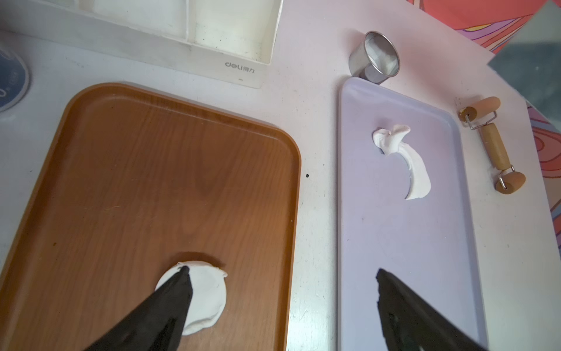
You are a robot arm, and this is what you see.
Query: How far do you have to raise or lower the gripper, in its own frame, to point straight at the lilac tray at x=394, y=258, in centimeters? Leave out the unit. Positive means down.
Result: 13.4
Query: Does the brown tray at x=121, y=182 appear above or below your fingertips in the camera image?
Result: above
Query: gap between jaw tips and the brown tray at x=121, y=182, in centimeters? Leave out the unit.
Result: 17.3
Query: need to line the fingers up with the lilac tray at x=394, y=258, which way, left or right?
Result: right
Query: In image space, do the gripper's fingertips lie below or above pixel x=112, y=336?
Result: above
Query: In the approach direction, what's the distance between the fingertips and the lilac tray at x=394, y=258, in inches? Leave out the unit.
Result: 5.1
